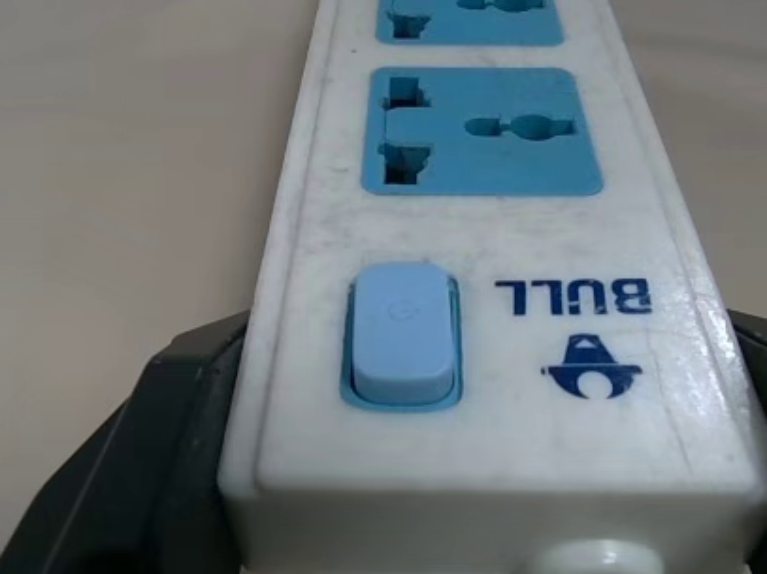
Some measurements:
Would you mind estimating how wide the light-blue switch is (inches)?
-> 0.4 inches.
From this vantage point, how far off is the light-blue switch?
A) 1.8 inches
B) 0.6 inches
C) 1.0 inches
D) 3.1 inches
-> D
